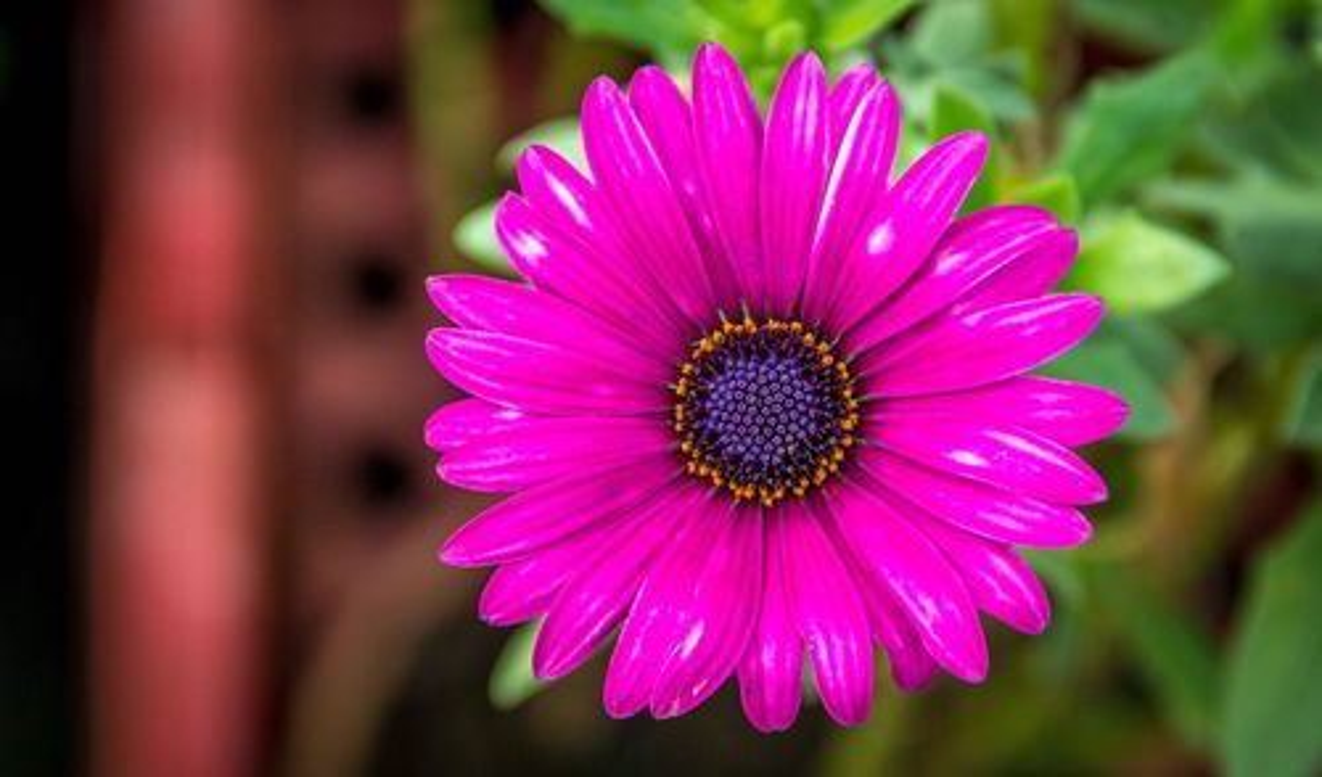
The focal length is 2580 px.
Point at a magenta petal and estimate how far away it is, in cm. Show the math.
Pixel: (794, 178)
Endpoints: (778, 313), (805, 54)
Span in the image = √((805 − 778)² + (313 − 54)²) = 260 px
True span ≈ 2.2 cm
Depth = focal length × true span / span in the image = 2580 × 2.2 / 260 = 21.8 cm
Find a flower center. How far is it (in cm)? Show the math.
Pixel: (765, 410)
Endpoints: (686, 363), (844, 455)
Span in the image = √((844 − 686)² + (455 − 363)²) = 183 px
True span ≈ 1.7 cm
Depth = focal length × true span / span in the image = 2580 × 1.7 / 183 = 24.0 cm
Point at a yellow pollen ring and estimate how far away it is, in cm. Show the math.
Pixel: (818, 466)
Endpoints: (691, 352), (836, 474)
Span in the image = √((836 − 691)² + (474 − 352)²) = 189 px
True span ≈ 1.7 cm
Depth = focal length × true span / span in the image = 2580 × 1.7 / 189 = 23.2 cm
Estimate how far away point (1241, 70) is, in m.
0.286
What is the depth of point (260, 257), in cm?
36.6
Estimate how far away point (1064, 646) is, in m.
0.319
